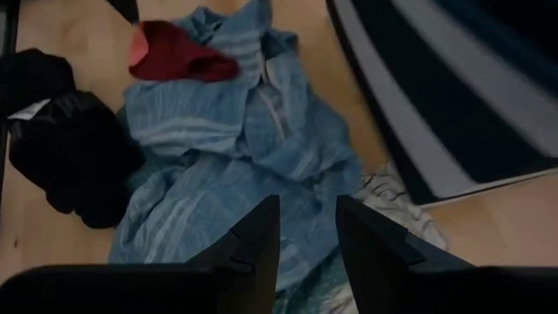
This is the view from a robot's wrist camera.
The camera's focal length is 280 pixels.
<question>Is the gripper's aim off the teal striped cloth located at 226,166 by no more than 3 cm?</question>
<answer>Nope</answer>
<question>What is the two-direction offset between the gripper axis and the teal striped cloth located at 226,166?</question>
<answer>60 mm left; 42 mm down</answer>
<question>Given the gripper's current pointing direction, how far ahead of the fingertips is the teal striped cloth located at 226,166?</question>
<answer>Around 143 mm</answer>
